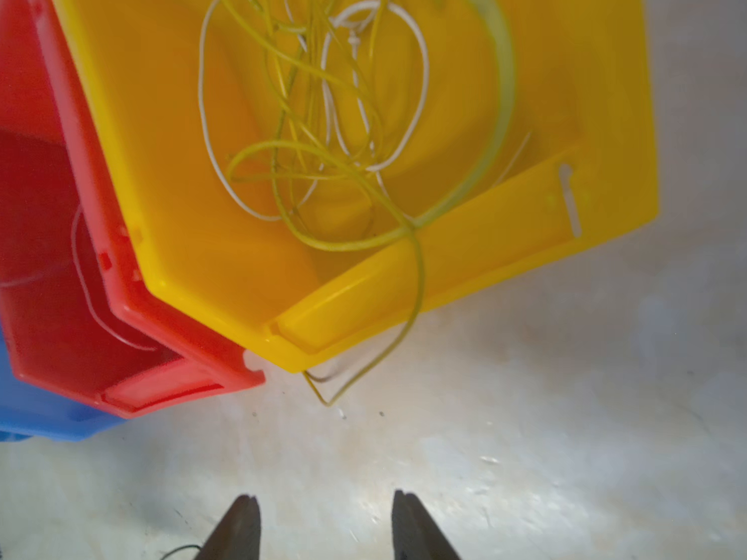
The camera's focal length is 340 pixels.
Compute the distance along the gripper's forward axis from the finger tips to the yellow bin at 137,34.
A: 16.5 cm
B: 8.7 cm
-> B
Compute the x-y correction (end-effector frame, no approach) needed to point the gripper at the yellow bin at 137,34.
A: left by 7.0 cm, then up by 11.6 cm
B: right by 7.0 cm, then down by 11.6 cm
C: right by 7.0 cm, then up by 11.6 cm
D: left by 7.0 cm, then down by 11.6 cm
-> A
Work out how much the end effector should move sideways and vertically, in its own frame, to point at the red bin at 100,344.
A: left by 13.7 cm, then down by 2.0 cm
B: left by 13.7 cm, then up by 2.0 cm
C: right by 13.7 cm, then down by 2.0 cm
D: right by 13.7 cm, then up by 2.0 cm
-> A
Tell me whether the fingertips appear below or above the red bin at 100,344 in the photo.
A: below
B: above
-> A
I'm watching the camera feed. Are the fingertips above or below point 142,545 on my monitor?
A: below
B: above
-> B
